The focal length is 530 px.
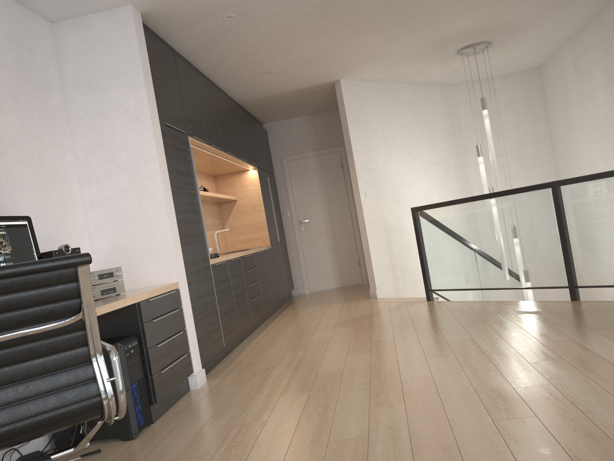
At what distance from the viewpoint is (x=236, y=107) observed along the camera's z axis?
641 centimetres

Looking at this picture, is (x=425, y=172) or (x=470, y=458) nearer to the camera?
(x=470, y=458)

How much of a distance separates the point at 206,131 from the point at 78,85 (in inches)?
55.4

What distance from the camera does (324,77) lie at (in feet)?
20.5

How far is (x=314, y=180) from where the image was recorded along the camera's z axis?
26.7ft

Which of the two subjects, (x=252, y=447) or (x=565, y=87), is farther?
(x=565, y=87)

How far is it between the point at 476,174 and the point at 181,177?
202 inches

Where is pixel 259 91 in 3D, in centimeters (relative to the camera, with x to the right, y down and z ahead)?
(-57, -167, 639)

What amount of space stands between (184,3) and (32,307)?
284 centimetres

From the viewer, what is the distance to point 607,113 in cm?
585

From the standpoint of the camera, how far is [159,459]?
2.51m

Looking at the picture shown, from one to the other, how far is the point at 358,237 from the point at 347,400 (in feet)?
17.3

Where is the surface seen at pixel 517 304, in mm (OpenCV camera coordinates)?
(1847, 644, 4661)

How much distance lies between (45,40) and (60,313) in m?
2.68

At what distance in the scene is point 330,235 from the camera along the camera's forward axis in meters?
8.13

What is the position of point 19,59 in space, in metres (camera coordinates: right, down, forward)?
(-1.80, -1.07, 3.32)

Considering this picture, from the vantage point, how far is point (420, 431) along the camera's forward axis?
231 cm

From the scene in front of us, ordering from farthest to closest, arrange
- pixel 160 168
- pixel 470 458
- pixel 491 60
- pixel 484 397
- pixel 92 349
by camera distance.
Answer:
pixel 491 60, pixel 160 168, pixel 484 397, pixel 470 458, pixel 92 349

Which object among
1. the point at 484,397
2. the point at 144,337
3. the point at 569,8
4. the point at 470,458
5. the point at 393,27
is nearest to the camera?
the point at 470,458

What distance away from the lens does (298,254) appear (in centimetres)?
819

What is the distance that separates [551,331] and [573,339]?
0.89 feet

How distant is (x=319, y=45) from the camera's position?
204 inches
